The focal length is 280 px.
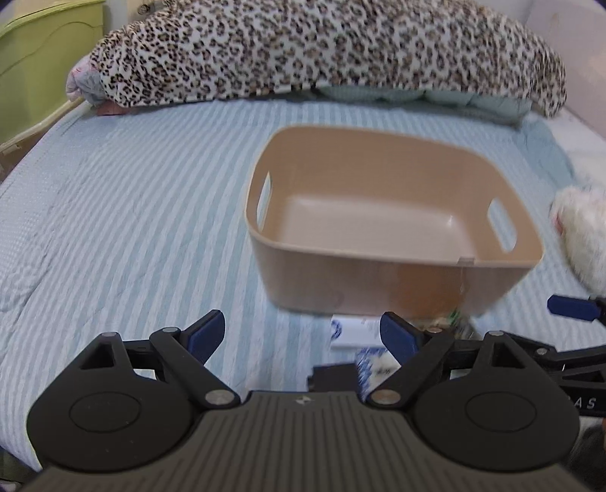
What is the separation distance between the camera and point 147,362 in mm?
84

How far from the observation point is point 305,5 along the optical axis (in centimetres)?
46.7

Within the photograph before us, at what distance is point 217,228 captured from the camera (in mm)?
355

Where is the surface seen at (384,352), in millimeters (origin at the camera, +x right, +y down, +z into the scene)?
(74, 98, 240)

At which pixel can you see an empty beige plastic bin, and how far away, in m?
[394, 288], 0.225 m

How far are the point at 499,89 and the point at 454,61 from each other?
0.156 meters

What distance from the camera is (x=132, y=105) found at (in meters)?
0.587

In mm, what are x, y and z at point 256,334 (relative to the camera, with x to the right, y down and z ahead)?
(-48, 89, 272)

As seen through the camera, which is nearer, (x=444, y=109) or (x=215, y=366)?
(x=215, y=366)

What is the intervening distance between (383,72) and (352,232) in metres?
0.461

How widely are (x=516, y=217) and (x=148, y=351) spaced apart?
0.356m

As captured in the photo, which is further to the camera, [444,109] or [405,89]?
[444,109]

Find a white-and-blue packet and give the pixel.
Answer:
(350,333)

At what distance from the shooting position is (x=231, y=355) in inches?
10.05

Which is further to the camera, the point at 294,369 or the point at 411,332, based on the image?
the point at 294,369

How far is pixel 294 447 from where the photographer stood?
4.5cm

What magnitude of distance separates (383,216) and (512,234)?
22.5cm

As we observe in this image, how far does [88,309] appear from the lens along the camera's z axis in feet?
0.880

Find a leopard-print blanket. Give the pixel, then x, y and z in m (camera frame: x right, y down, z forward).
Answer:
[322,49], at (0.042, -0.446, 0.529)

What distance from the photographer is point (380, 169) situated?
358 millimetres
